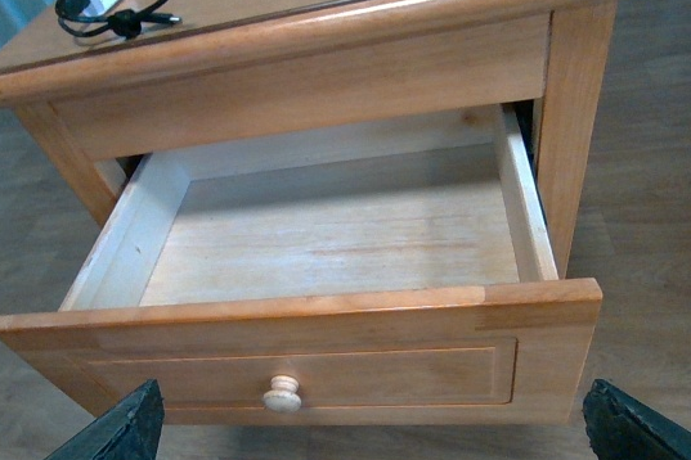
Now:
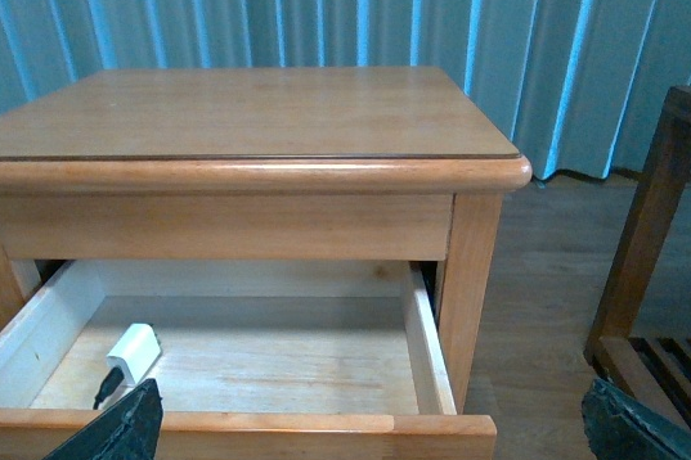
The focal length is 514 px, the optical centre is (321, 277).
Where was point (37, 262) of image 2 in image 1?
[118, 160]
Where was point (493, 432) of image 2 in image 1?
[597, 295]
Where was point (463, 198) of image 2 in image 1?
[563, 15]
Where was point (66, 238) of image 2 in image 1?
[136, 133]
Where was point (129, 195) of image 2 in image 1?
[185, 78]
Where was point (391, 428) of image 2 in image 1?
[482, 300]
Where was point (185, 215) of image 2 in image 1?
[246, 89]
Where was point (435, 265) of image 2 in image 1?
[531, 103]
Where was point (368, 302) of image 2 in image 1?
[457, 153]
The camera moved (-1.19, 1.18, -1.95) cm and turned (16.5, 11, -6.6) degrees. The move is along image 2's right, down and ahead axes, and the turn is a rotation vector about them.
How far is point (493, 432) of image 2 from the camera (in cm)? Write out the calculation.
Match in image 1: (597, 295)
Lens distortion: small
With the camera's turn undone = (597, 295) rotated by (-16.5, -11, 6.6) degrees = (480, 468)
Disparity in y = 468 - 432 = 36 px
Pixels from centre = 468 - 277 = 191 px
Depth = (focal length * move down - pixels from centre * move ahead) / disparity = (514 * 1.18 - 191 * (-1.95)) / 36 = (606.52 - (-372.45)) / 36 = 978.97 / 36 = 27.2 cm
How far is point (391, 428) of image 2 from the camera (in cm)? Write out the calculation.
Match in image 1: (482, 300)
Lens distortion: small
With the camera's turn undone = (482, 300) rotated by (-16.5, -11, 6.6) degrees = (372, 464)
Disparity in y = 464 - 428 = 36 px
Pixels from centre = 464 - 277 = 187 px
Depth = (focal length * move down - pixels from centre * move ahead) / disparity = (514 * 1.18 - 187 * (-1.95)) / 36 = (606.52 - (-364.65)) / 36 = 971.17 / 36 = 27.0 cm
